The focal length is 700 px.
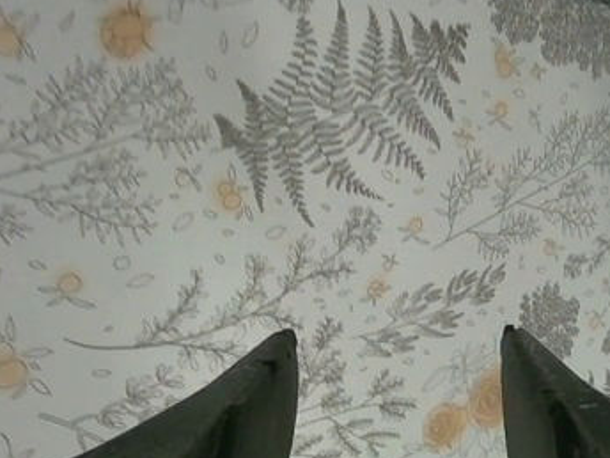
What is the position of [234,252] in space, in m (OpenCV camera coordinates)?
(-0.032, 0.012, 0.336)

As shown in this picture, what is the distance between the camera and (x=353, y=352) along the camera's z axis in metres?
0.371

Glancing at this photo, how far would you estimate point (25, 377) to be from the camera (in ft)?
0.989

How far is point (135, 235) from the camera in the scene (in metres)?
0.315

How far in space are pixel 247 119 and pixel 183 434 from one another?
0.252 metres

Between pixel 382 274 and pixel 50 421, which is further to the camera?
pixel 382 274

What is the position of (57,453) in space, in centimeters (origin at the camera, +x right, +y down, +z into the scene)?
(-10.4, 9.6, 30.9)

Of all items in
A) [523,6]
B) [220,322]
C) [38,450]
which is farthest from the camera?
[523,6]

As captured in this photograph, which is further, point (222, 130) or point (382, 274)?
point (382, 274)

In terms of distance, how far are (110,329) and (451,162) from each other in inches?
7.82

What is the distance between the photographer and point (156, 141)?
316 millimetres

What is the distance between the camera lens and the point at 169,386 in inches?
12.93

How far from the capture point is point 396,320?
1.252ft

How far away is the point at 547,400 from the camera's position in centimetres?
9.7

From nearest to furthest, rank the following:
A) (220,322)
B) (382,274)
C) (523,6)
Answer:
(220,322)
(382,274)
(523,6)

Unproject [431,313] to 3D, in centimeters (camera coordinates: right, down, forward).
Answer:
(7.3, 4.8, 39.2)

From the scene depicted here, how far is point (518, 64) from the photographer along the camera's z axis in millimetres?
403

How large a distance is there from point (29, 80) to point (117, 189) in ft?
0.175

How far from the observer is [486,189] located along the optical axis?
0.401 meters

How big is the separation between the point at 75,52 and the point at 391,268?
184 millimetres

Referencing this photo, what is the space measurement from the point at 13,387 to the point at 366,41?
226 mm

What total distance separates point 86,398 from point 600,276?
1.085 feet

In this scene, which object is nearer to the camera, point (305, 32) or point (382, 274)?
point (305, 32)
